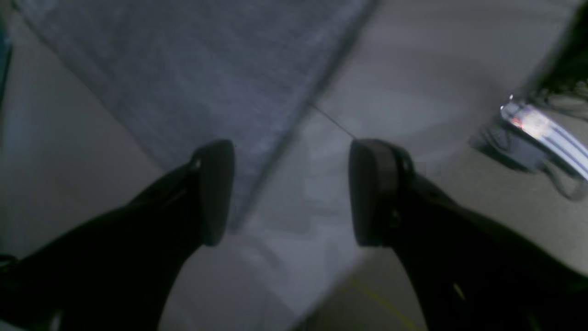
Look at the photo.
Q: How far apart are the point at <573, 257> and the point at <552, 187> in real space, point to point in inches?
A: 8.3in
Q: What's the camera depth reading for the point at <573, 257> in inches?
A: 27.2in
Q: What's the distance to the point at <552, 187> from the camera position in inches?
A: 27.1in
